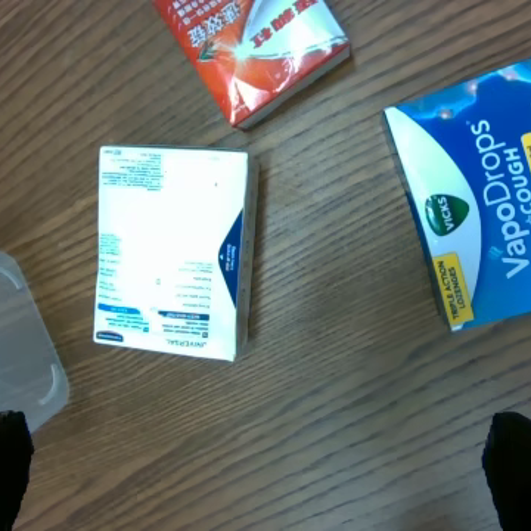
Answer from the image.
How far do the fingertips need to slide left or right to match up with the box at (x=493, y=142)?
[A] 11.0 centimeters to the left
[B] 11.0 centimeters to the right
[B] 11.0 centimeters to the right
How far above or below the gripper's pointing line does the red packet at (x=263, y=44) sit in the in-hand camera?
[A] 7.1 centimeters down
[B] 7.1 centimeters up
[B] 7.1 centimeters up
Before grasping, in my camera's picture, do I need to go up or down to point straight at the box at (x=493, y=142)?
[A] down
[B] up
[B] up
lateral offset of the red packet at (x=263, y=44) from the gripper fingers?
0.5 centimeters to the right
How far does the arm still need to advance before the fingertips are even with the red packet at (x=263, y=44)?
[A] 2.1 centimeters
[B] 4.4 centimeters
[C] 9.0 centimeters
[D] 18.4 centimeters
[D] 18.4 centimeters
